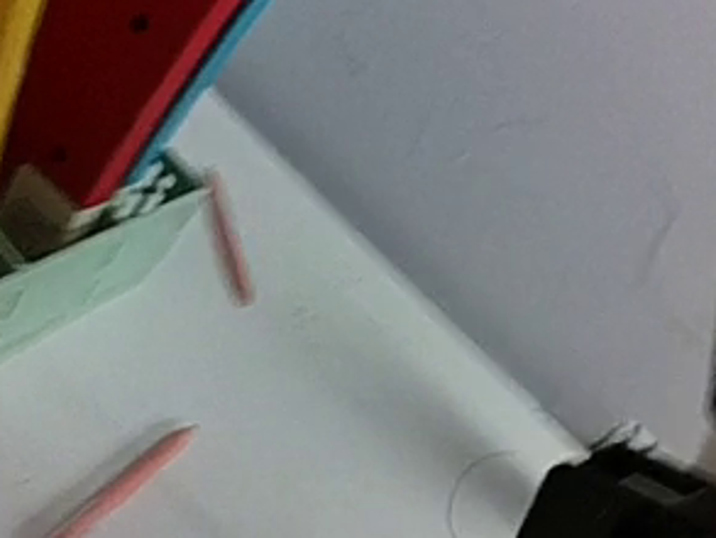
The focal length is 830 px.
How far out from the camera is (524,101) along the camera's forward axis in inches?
28.30

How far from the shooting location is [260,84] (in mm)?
800

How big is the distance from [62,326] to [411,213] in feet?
1.313

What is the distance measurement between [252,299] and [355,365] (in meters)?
0.094

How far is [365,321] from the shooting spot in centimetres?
68.7

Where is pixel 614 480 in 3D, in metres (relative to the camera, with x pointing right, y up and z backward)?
(0.063, -0.053, -0.197)

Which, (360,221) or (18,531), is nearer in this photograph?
(18,531)

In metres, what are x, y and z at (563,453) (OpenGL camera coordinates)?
(0.187, -0.171, -0.738)

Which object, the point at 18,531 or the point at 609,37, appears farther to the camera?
the point at 609,37

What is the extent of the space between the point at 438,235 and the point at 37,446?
1.533 feet

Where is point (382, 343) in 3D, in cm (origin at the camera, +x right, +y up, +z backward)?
(2.0, -6.1, -68.2)

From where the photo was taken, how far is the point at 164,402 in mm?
494

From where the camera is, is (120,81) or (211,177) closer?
(120,81)

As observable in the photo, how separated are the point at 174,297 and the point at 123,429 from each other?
4.86 inches

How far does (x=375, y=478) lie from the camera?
0.568m

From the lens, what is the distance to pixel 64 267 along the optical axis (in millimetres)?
411

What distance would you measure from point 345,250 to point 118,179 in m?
0.340

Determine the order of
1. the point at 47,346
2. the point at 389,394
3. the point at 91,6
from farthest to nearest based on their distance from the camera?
the point at 389,394 → the point at 47,346 → the point at 91,6

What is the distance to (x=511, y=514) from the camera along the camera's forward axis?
63.2 centimetres

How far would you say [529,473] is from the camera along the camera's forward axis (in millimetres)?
687

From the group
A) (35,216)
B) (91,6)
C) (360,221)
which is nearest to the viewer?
(91,6)

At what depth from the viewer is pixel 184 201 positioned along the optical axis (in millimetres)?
495

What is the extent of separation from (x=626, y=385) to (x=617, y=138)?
24.5 centimetres
